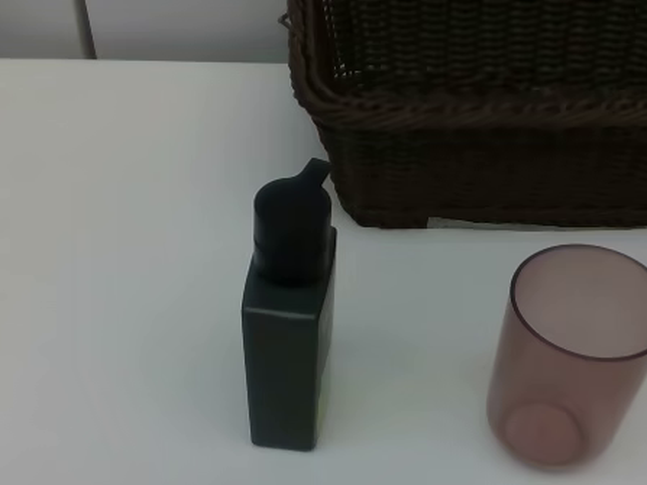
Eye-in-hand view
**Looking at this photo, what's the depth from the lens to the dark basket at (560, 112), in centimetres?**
46.2 centimetres.

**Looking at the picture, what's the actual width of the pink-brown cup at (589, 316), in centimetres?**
6.2 centimetres.

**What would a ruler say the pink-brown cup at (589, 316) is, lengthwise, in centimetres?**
10.8 centimetres.

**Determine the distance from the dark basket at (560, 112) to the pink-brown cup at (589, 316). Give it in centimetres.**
11.9 centimetres.

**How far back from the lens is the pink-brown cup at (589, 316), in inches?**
16.2 inches.

